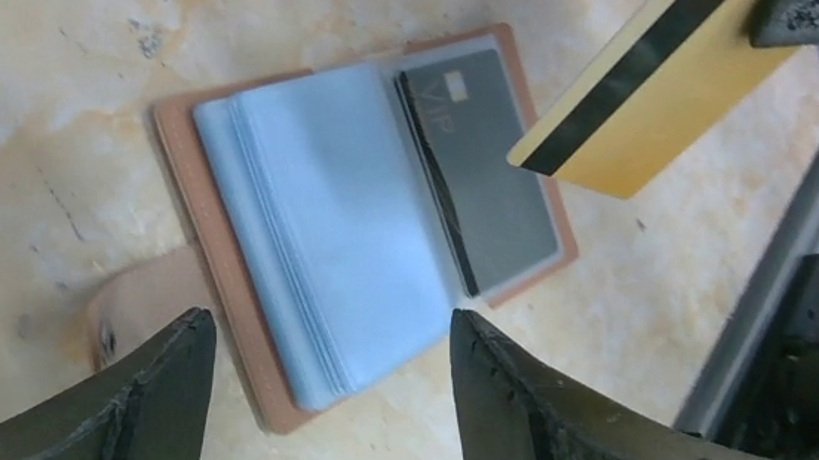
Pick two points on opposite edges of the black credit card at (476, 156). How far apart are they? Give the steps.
Real size ~ 8.6 cm
Opposite edges: (445, 61), (516, 276)
Apparent size = sqrt((516 - 445)**2 + (276 - 61)**2) = 226 px
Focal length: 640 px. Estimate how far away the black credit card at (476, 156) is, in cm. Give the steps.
Depth = focal length * real size / apparent size = 640 * 8.6 / 226 = 24.4 cm
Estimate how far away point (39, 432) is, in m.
0.08
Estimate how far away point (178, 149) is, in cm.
18.3
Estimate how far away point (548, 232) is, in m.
0.26
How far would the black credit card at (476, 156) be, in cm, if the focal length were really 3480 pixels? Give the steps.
Depth = focal length * real size / apparent size = 3480 * 8.6 / 226 = 132.4 cm
